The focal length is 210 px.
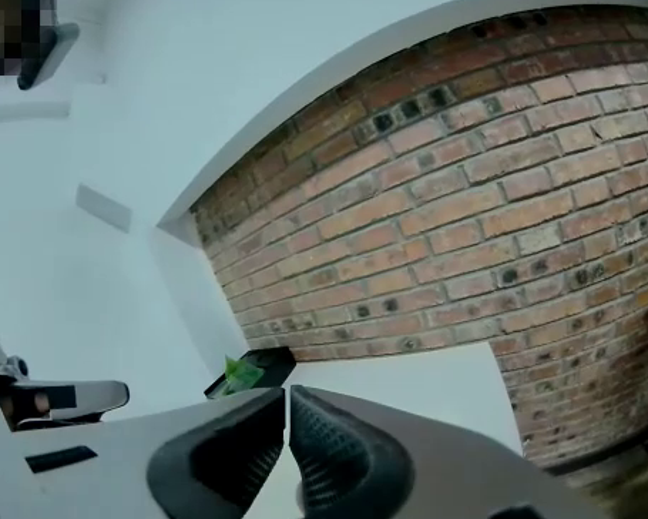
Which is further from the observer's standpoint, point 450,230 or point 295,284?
point 295,284

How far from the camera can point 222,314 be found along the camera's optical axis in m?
0.778

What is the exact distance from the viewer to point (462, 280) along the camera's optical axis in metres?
0.484

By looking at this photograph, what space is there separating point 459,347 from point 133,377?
1.030m

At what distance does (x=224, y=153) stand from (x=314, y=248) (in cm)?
35.5

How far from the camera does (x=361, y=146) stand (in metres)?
0.502

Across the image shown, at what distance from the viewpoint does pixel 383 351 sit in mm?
597

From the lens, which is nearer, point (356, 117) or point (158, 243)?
point (356, 117)

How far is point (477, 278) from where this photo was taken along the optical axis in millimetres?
469

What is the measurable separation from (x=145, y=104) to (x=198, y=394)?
1.085 meters

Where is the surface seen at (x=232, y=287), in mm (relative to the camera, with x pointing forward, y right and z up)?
(774, -353, -106)

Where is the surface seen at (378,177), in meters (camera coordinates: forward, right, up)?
(0.506, 0.132, 0.196)

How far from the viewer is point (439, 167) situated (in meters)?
0.453

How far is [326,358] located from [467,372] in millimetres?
424

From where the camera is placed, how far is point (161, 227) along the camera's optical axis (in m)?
0.666

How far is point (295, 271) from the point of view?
65.0 cm

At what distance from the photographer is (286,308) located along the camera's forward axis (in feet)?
2.282

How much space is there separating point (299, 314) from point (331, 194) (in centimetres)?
38.2

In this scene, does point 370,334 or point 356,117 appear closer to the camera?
point 356,117

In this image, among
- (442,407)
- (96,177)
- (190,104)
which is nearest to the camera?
(442,407)

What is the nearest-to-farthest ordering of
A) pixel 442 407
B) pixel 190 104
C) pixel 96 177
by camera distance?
1. pixel 442 407
2. pixel 190 104
3. pixel 96 177

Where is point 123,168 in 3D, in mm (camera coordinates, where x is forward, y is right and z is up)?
(569, -736, 370)

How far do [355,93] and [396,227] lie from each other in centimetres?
34.6
